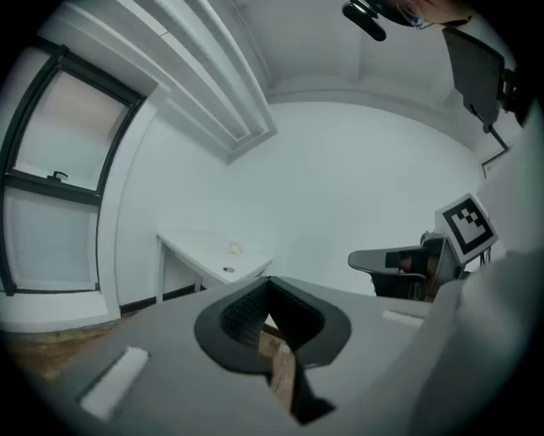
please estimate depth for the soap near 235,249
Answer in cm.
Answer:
93.7
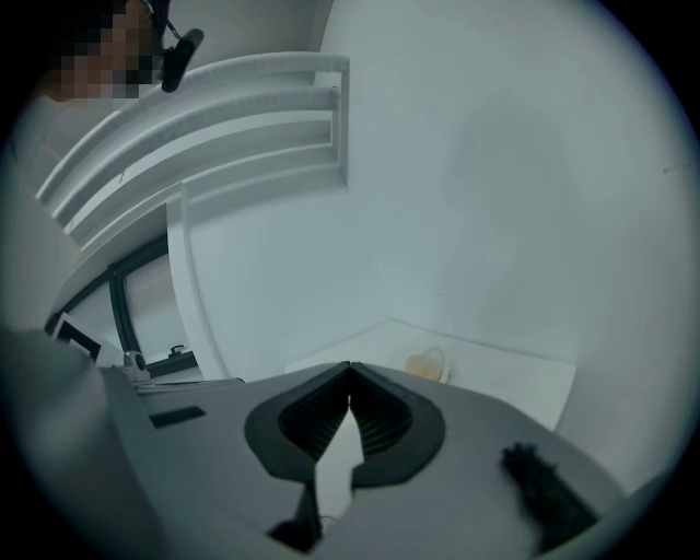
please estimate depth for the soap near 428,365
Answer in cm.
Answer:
33.1
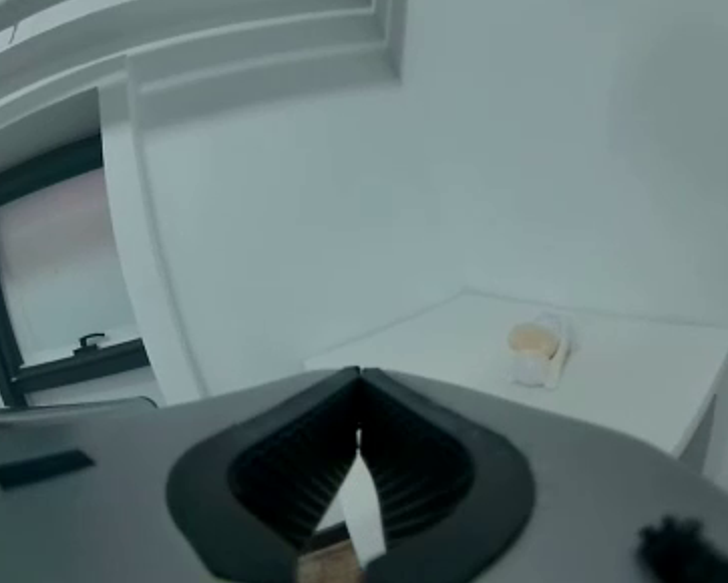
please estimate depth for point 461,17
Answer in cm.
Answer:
55.1
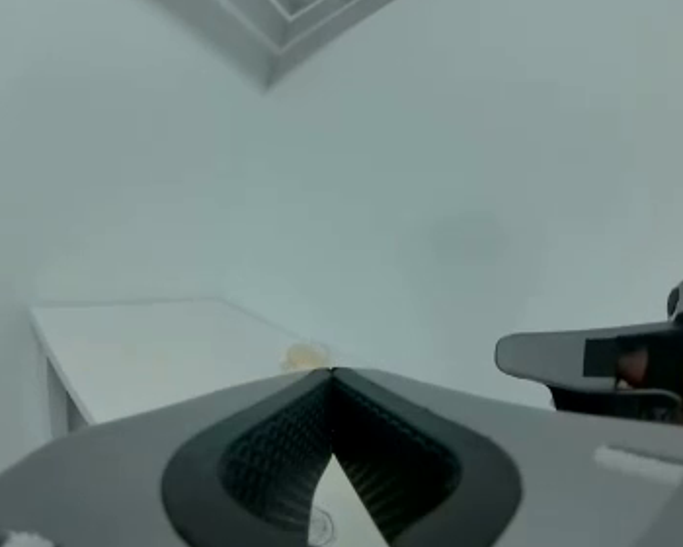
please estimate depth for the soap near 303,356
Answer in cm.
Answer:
61.0
